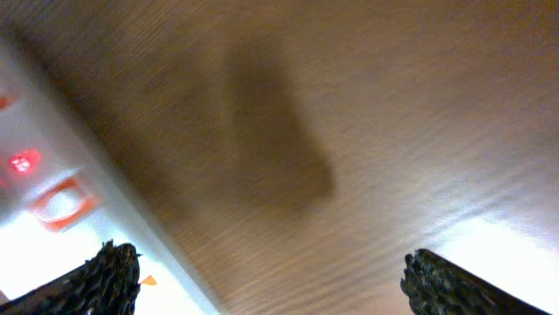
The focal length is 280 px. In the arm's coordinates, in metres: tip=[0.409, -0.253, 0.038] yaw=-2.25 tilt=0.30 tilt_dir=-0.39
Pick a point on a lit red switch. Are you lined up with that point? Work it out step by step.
Lit red switch: at (23, 162)
Going straight down, the gripper lands at: (285, 215)
Error right in the picture ≈ -0.111 m
Error up in the picture ≈ 0.027 m
Picture right, in the arm's axes = (cos(yaw), sin(yaw)) = (cos(-2.25), sin(-2.25)) = (-0.628, -0.778)
Picture up, in the arm's axes = (-sin(yaw), cos(yaw)) = (0.778, -0.628)
Move = error right × picture right + error up × picture up = -0.111 × (-0.628, -0.778) + 0.027 × (0.778, -0.628) = (0.091, 0.069) m
Goal = tip + move = (0.409, -0.253) + (0.091, 0.069) = (0.500, -0.184) m
Distance to move = √(0.091² + 0.069²) = 0.114 m
Lined up (within 0.02 m)? 0.114 ≥ 0.02, so no
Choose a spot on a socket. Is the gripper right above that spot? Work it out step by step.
Socket: at (44, 201)
Going straight down, the gripper lands at: (285, 215)
Error right in the picture ≈ -0.103 m
Error up in the picture ≈ 0.011 m
Picture right, in the arm's axes = (cos(yaw), sin(yaw)) = (cos(-2.25), sin(-2.25)) = (-0.628, -0.778)
Picture up, in the arm's axes = (-sin(yaw), cos(yaw)) = (0.778, -0.628)
Move = error right × picture right + error up × picture up = -0.103 × (-0.628, -0.778) + 0.011 × (0.778, -0.628) = (0.073, 0.073) m
Goal = tip + move = (0.409, -0.253) + (0.073, 0.073) = (0.482, -0.180) m
Distance to move = √(0.073² + 0.073²) = 0.103 m
Lined up (within 0.02 m)? 0.103 ≥ 0.02, so no
